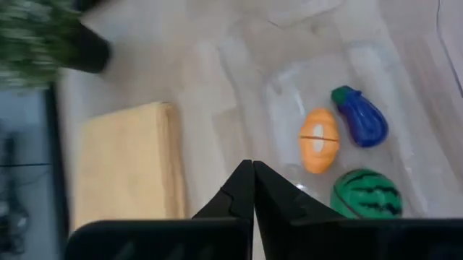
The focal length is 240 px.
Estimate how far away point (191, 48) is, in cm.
33.5
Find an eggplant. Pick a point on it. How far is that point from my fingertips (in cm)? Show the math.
Where the fingertips would meet: at (255, 173), depth ~ 11.0 cm
Eggplant: at (365, 120), depth ~ 22.1 cm
Ahead = object depth - fingertip depth = 22.1 - 11.0 = 11.1 cm
Right of the fingertips ~ 11.5 cm
Down from the fingertips ~ -3.0 cm
Straight-line distance = sqrt(ahead**2 + right**2 + down**2) = sqrt(11.1**2 + 11.5**2 + (-3.0)**2) = 16.3 cm
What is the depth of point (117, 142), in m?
0.348
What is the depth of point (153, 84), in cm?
35.3
